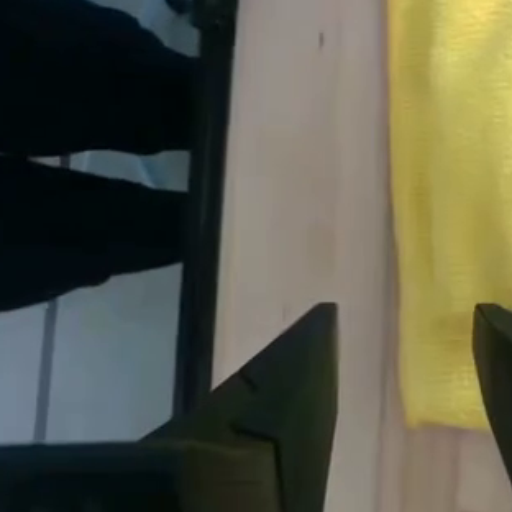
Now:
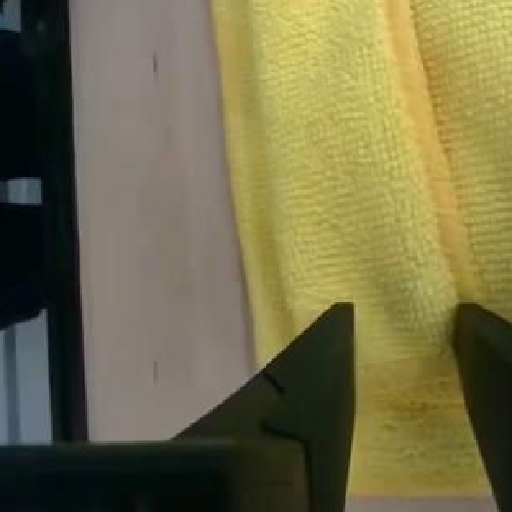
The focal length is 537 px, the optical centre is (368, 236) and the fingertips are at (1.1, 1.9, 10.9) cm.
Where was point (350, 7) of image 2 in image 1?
out of view
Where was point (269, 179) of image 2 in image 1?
[429, 149]
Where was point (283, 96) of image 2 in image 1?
[447, 76]
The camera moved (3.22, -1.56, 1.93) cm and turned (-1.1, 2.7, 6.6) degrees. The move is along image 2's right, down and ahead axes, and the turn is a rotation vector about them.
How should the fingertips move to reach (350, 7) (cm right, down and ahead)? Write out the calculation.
Same point in image 1: out of view, so can't triangulate
Depth by eye ≈ 11.9 cm
Right of the camera = (x - centre x) × depth / focal length = (350 - 368) × 11.9 / 537 = -0.4 cm
Down from the camera = (y - centre y) × depth / focal length = (7 - 236) × 11.9 / 537 = -5.1 cm
Offset = (right, down, depth) - fingertips = (-0.4, -5.1, 11.9) - (1.1, 1.9, 10.9) = (-1.5, -7.0, 1.0) cm
If I closed now, would that point be between the fingertips? no
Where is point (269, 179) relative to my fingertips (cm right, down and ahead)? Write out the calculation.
Same point in image 1: (429, 149)
Lens distortion: small
Corrected for the turn = (429, 149) rotated by (1.1, -2.7, -6.6) degrees = (393, 134)
Disparity in x = 393 - 269 = 124 px
Pixels from centre = 393 - 368 = 25 px
Depth = (focal length × move right - pixels from centre × move ahead) / disparity = (537 × 3.22 - 25 × 1.93) / 124 = (1729.14 - 48.25) / 124 = 1680.89 / 124 = 13.6 cm
Right of the camera = (x - centre x) × depth / focal length = (269 - 368) × 13.6 / 537 = -2.5 cm
Down from the camera = (y - centre y) × depth / focal length = (179 - 236) × 13.6 / 537 = -1.4 cm
Offset = (right, down, depth) - fingertips = (-2.5, -1.4, 13.6) - (1.1, 1.9, 10.9) = (-3.6, -3.3, 2.7) cm
If I closed now, would that point be between the fingertips? no
